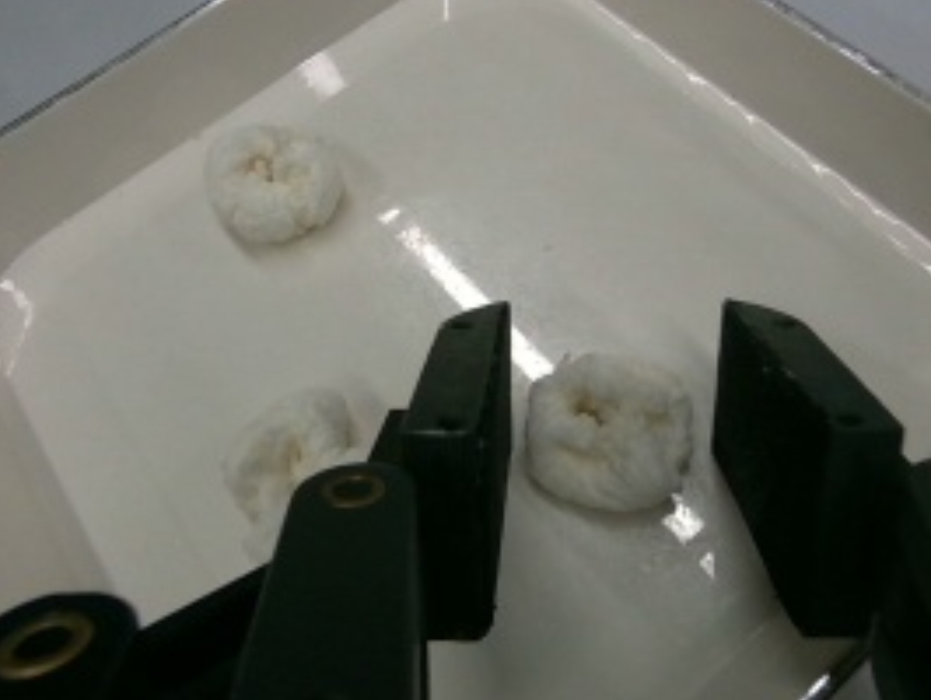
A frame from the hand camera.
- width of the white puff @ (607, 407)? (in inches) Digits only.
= 0.9
